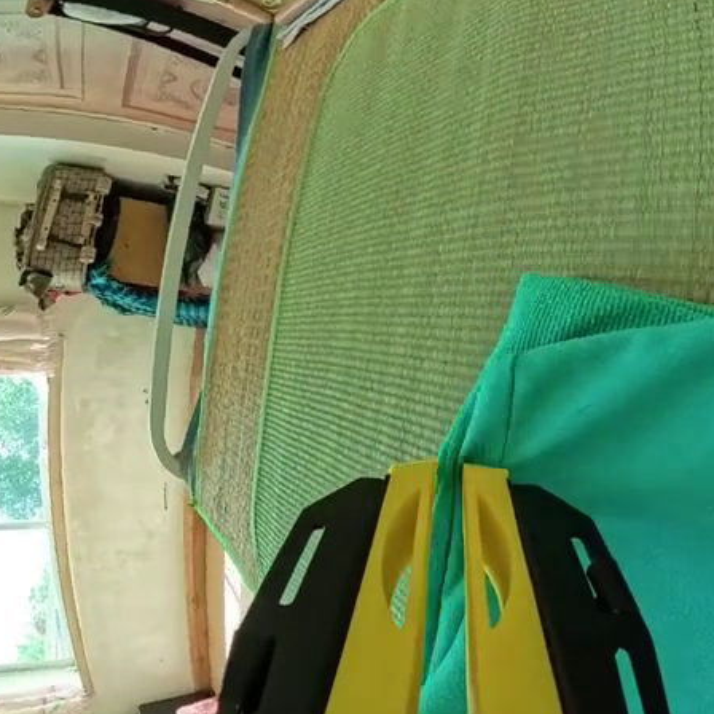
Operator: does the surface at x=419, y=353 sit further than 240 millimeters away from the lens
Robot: Yes
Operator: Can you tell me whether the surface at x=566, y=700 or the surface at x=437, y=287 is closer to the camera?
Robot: It looks like the surface at x=566, y=700 is nearer.
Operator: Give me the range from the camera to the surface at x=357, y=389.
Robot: Its depth is about 361 millimeters.
